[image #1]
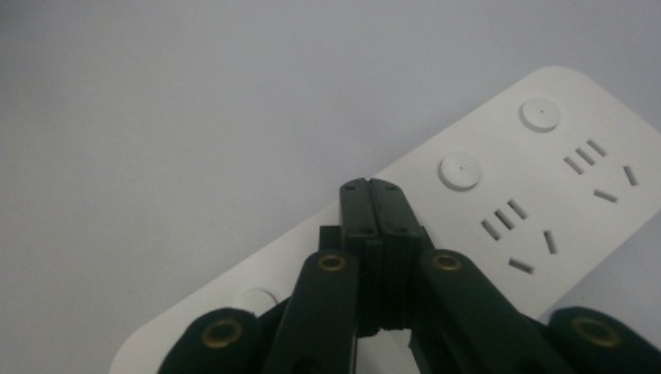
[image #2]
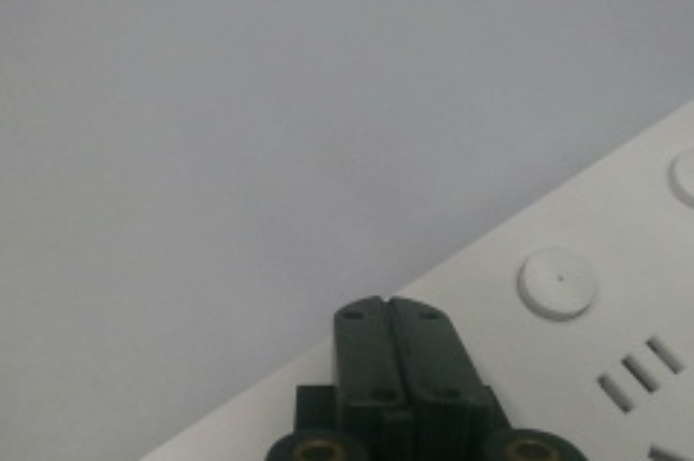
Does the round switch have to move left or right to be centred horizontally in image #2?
left

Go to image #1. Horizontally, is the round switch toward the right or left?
right

